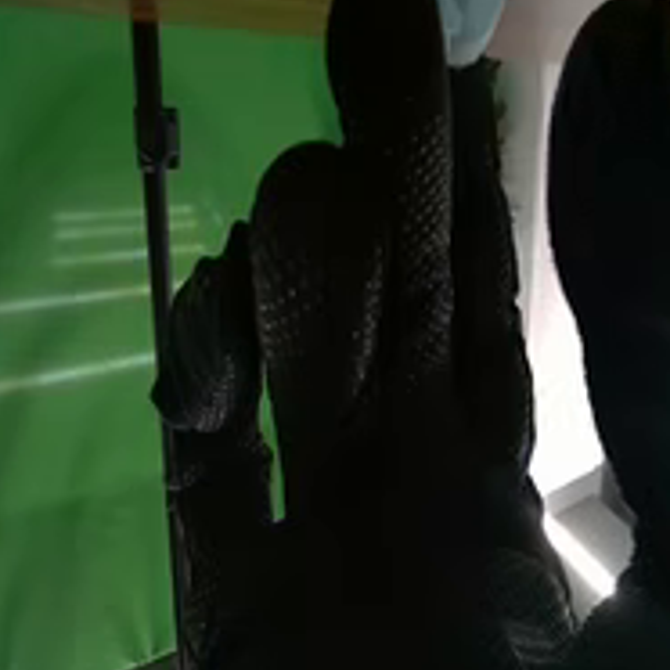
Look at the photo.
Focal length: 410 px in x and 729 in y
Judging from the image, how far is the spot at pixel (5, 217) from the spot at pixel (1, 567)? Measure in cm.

~52.6 centimetres

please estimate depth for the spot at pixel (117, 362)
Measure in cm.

~121.3 centimetres

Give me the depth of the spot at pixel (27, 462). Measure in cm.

~115.6 centimetres

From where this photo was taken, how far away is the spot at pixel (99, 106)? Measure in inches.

~43.7 inches

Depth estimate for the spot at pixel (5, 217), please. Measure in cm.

~106.8 centimetres

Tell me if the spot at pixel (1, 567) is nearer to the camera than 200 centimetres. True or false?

true

